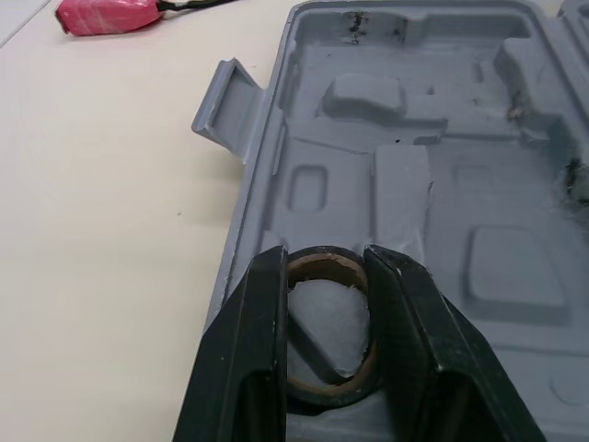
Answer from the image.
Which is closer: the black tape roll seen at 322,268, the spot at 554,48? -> the black tape roll seen at 322,268
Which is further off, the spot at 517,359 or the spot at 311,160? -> the spot at 311,160
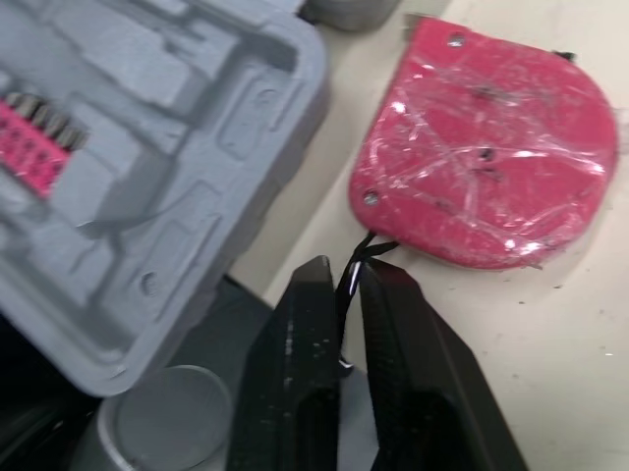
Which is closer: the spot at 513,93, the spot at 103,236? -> the spot at 513,93
